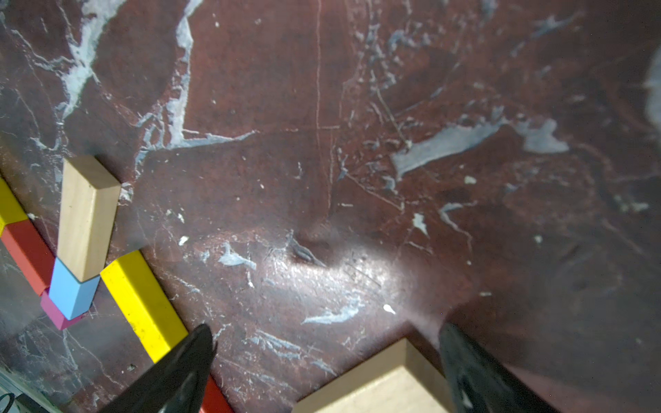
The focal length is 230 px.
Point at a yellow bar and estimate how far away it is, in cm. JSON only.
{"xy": [129, 278], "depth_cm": 15.1}
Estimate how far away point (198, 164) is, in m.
0.122
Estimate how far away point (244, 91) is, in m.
0.102
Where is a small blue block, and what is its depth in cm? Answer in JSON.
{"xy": [72, 294], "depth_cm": 18.6}
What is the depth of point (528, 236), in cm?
7.8
